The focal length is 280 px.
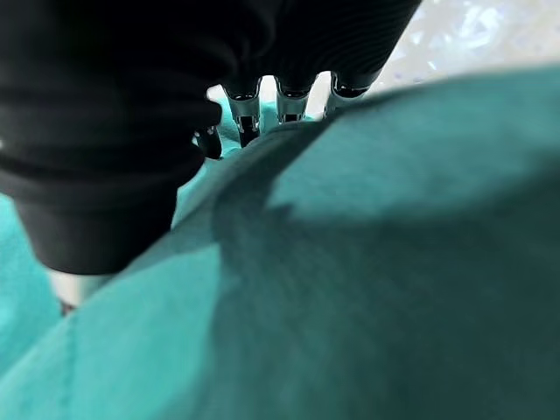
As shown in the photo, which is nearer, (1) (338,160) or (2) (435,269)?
(2) (435,269)

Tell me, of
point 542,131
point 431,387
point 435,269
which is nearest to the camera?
point 431,387

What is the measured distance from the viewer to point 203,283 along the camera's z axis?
2.65 inches

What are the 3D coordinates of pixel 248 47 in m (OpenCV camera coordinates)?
(-0.005, -0.044, 0.070)

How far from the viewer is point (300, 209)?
3.02 inches

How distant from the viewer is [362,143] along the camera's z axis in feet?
0.285

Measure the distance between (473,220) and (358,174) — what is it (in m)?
0.037

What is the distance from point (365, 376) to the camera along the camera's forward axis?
0.035 metres

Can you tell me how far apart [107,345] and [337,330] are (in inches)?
1.97

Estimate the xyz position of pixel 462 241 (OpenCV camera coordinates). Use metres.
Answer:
(0.038, 0.004, 0.054)

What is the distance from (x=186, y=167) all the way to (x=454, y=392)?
6.7cm

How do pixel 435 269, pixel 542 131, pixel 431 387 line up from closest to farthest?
pixel 431 387 → pixel 435 269 → pixel 542 131

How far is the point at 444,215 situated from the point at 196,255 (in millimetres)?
61

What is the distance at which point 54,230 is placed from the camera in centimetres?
6.5

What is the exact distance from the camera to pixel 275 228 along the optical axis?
0.223ft

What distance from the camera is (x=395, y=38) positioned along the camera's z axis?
88mm

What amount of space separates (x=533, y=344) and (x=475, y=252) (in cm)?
1.7

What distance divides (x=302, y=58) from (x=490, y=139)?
61 millimetres

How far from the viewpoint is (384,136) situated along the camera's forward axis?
8.9 cm

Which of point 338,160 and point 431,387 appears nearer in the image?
point 431,387

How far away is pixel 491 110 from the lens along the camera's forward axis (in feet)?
0.291

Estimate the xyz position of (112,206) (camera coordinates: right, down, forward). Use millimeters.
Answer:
(-35, -4, 64)
